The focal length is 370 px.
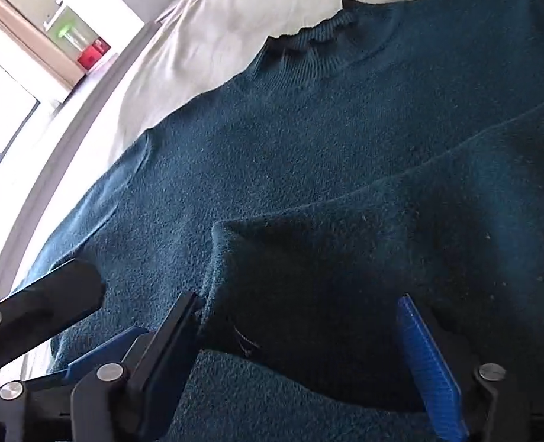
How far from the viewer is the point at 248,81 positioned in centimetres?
31.6

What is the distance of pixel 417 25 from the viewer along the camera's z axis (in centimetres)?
21.6

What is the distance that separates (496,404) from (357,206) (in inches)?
4.55

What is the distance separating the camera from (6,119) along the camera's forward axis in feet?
5.87

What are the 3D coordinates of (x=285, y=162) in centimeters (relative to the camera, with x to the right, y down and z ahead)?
(0.8, -3.6, 22.5)

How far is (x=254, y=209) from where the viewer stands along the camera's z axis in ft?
0.72

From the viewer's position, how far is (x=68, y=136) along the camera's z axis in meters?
1.28

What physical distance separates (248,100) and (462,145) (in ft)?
0.64

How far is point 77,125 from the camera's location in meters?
1.31

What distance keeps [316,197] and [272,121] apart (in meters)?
0.09

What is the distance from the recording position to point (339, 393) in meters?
0.13

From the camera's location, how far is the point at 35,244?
50.7 cm

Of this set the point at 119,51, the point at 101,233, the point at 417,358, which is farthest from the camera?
the point at 119,51

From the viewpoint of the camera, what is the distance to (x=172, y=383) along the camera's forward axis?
0.289 feet

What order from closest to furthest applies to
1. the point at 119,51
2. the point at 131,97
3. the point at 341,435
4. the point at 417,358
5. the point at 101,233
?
the point at 417,358 → the point at 341,435 → the point at 101,233 → the point at 131,97 → the point at 119,51

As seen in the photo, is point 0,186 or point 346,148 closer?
point 346,148

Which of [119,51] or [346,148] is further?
[119,51]

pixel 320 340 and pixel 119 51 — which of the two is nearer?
pixel 320 340

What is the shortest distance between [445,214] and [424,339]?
2.76 inches

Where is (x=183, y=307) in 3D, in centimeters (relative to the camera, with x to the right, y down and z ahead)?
(-2.8, 2.7, 11.0)

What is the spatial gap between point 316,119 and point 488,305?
15.8 cm

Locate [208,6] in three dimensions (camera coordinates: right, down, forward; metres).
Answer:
(-0.136, -0.432, 0.641)

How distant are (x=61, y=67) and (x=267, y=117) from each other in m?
2.24
